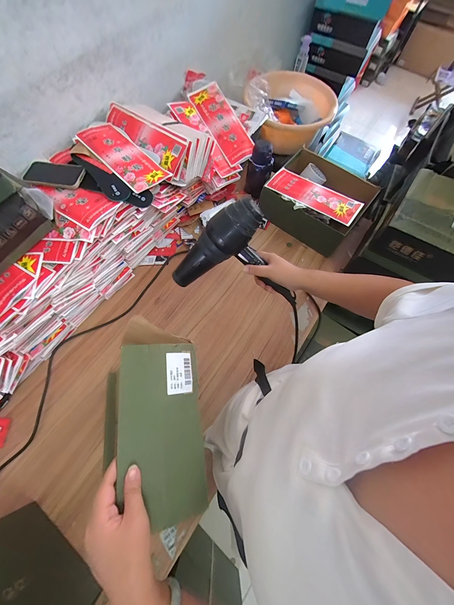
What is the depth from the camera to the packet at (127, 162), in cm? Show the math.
Edge pixels: (88, 126), (156, 185)
True size parallel to the image plane ≈ 25.3 cm
Size in the image = √((156 - 88)² + (185 - 126)²) = 90 px
Focal length ≈ 230 px
Distance from the camera = focal length · true size / size in the image = 230 · 25.3 / 90 = 64.7 cm
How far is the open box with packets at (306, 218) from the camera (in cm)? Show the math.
Edge pixels: (268, 182), (348, 233)
True size parallel to the image plane ≈ 34.5 cm
Size in the image = √((348 - 268)² + (233 - 182)²) = 95 px
Distance from the camera = focal length · true size / size in the image = 230 · 34.5 / 95 = 83.5 cm
